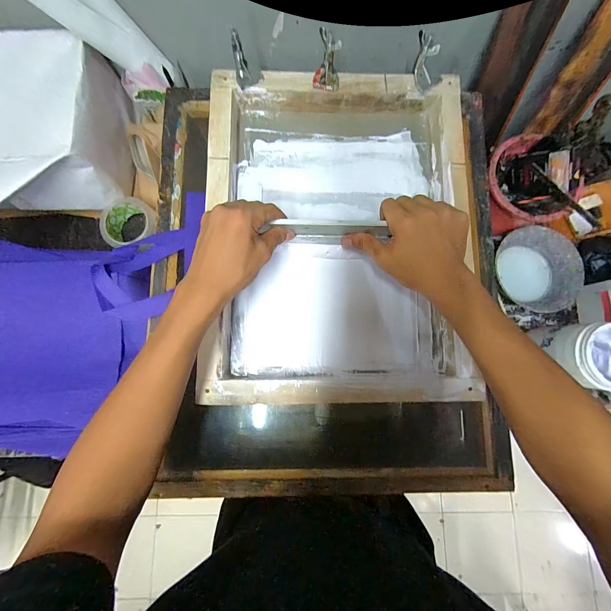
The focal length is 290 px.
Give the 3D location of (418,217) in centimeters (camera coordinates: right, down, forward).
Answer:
(11.8, -9.2, 30.0)

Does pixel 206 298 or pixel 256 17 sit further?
pixel 256 17

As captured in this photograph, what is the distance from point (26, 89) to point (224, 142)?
1.220 ft

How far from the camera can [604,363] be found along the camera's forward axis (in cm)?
44.6

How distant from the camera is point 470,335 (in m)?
0.296

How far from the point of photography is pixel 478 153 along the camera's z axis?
44.5cm

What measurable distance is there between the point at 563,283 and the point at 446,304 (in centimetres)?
40.4

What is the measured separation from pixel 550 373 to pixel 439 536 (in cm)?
137.2

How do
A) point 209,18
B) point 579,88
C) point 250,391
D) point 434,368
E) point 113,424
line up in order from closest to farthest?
point 113,424, point 250,391, point 434,368, point 579,88, point 209,18

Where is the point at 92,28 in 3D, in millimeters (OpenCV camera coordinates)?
(-319, -416, 431)

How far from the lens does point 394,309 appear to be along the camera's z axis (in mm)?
415

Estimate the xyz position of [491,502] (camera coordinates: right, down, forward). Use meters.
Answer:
(0.784, 0.830, 1.211)

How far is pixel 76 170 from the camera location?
0.458 m

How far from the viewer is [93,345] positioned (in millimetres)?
645

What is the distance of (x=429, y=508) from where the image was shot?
1.236 metres

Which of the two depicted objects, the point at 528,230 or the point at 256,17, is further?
the point at 528,230

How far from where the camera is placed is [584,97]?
508 mm

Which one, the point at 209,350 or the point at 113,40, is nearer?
the point at 209,350

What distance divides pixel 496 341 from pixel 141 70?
665 millimetres

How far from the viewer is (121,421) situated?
255 mm

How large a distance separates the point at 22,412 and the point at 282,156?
2.245 ft

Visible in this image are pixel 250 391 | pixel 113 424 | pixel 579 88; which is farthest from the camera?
pixel 579 88

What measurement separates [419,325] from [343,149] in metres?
0.286
